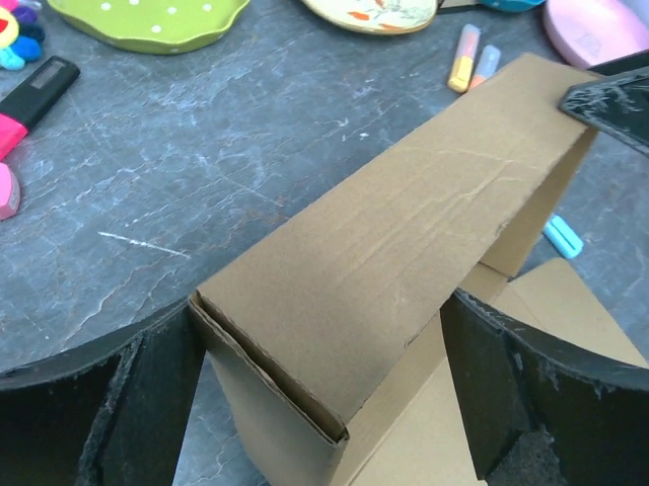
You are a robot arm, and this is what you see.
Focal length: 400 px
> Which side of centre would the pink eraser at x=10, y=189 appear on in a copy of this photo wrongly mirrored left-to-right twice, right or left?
left
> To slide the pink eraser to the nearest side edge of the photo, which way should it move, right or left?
left
